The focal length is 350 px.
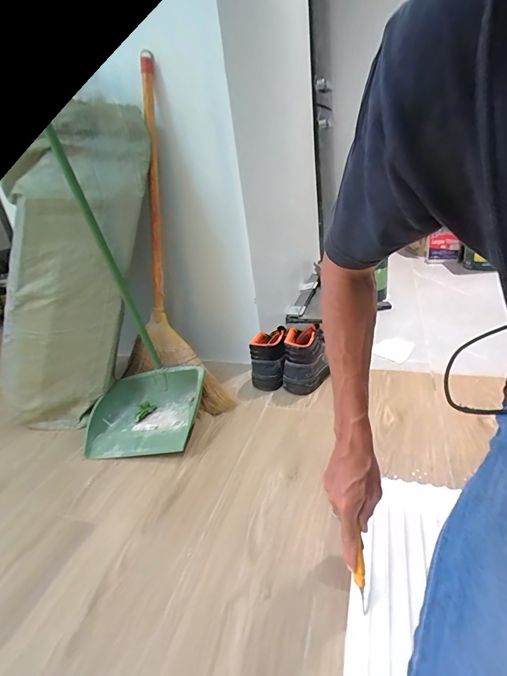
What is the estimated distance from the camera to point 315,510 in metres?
0.633

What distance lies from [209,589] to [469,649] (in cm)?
42.8

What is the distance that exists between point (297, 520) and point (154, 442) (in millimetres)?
371

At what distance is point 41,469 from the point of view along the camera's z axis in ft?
2.669

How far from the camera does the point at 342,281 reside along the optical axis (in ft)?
1.452

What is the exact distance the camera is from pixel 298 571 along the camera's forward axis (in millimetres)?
541

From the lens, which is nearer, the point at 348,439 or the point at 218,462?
the point at 348,439

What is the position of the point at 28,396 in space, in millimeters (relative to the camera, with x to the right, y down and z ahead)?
(-565, 146, 875)

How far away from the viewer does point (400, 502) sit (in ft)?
1.966

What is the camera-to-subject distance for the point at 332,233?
0.360 m

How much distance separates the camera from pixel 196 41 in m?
0.783

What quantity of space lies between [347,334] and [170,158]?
747 millimetres

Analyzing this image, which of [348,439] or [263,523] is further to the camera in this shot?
[263,523]

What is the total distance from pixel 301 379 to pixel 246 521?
41.1 centimetres

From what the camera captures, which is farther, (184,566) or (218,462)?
(218,462)

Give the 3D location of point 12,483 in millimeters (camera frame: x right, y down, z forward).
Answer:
(-532, 322, 771)

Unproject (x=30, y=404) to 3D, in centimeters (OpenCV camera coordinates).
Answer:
(-57.0, 17.0, 89.0)

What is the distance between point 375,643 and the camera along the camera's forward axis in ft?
1.435

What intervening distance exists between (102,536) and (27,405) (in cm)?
43.6

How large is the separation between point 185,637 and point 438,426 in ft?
2.061

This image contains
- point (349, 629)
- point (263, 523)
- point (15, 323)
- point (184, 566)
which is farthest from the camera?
point (15, 323)

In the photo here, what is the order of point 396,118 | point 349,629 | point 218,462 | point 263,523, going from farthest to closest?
point 218,462, point 263,523, point 349,629, point 396,118

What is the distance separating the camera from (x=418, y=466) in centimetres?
69.4
